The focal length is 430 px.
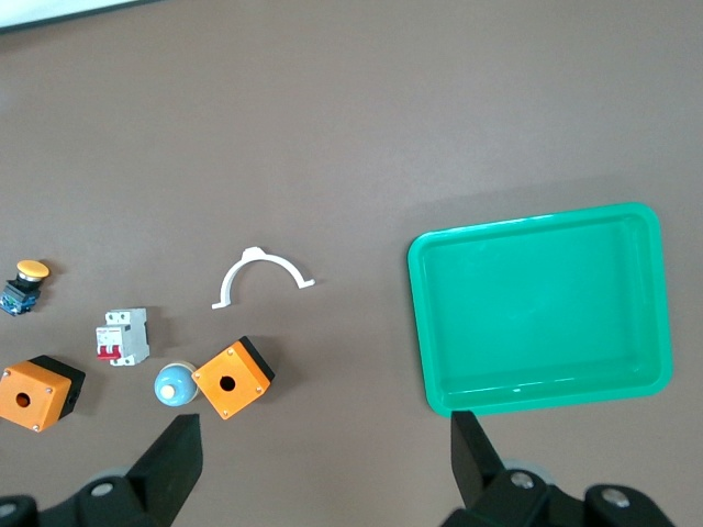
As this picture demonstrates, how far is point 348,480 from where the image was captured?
0.64m

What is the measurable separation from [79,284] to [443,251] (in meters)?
0.55

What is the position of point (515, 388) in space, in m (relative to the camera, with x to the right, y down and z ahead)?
(0.231, 0.176, 0.606)

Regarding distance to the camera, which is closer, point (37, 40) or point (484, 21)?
point (484, 21)

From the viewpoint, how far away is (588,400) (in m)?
0.58

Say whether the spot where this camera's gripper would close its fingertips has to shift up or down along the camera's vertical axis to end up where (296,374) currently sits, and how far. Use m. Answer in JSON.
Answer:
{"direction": "down", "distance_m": 0.103}

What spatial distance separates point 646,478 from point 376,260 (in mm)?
503

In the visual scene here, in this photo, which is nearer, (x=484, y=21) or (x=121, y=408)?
(x=484, y=21)

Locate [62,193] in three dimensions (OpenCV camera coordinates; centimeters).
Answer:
(-43.7, -10.7, 63.0)

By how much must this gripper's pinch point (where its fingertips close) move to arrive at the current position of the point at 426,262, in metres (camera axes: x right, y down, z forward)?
(0.113, -0.063, 0.437)

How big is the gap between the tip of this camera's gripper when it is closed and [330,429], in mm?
508

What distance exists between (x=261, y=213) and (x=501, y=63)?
0.39 metres

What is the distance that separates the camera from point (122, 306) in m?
0.64

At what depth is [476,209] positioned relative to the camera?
59.3cm

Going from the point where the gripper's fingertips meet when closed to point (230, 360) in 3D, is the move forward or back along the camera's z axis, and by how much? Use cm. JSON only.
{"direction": "forward", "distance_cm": 40.5}

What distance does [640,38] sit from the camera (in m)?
0.56

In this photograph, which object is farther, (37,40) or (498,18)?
(37,40)

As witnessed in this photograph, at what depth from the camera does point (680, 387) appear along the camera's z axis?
0.60 m

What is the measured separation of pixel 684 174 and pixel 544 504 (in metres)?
0.65

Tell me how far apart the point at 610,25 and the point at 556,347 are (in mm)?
441

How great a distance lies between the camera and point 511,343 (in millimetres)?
605

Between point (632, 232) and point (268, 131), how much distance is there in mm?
522

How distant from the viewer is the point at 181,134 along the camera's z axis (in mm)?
610

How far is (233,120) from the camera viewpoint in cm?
60.4

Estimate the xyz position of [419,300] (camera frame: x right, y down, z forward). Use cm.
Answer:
(8.9, 4.8, 58.5)
